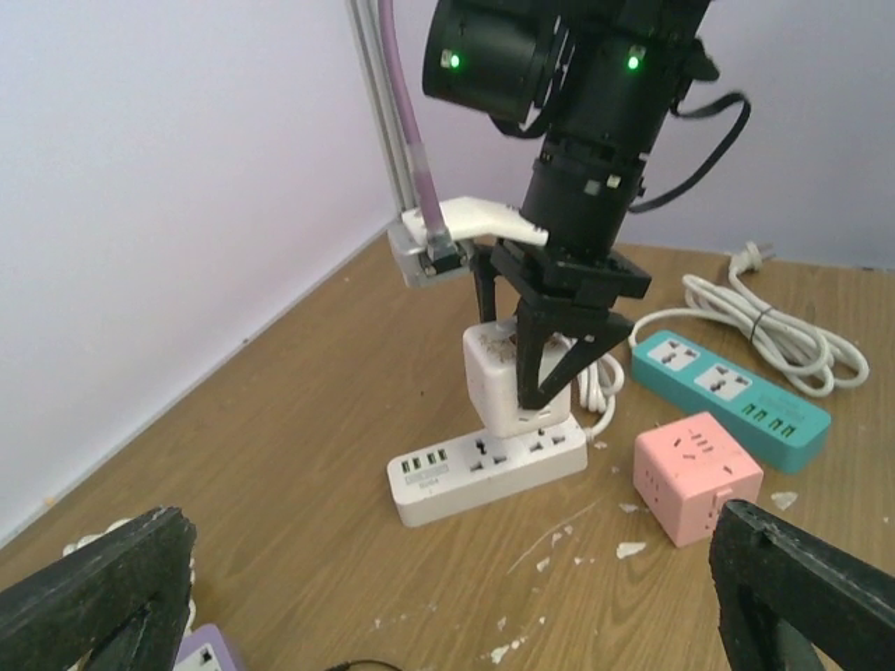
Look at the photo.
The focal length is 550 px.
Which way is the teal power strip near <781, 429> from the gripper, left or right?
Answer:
right
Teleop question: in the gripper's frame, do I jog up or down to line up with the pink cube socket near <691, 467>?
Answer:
down
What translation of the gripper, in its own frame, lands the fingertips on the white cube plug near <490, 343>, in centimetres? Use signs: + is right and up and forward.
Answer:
(2.7, -7.8, 24.0)
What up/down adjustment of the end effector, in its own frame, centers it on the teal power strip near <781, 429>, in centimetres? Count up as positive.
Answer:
-16.2
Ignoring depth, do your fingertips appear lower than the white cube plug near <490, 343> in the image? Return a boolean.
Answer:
true
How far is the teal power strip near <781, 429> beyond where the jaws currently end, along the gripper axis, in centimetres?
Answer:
26.6
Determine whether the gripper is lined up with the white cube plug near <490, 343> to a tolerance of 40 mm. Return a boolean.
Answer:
false
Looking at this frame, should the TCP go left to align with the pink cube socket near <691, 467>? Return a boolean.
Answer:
false
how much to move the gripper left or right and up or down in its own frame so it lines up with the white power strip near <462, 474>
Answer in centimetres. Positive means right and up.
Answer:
(1.2, -20.4)
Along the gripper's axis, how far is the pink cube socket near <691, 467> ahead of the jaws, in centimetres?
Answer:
21.8
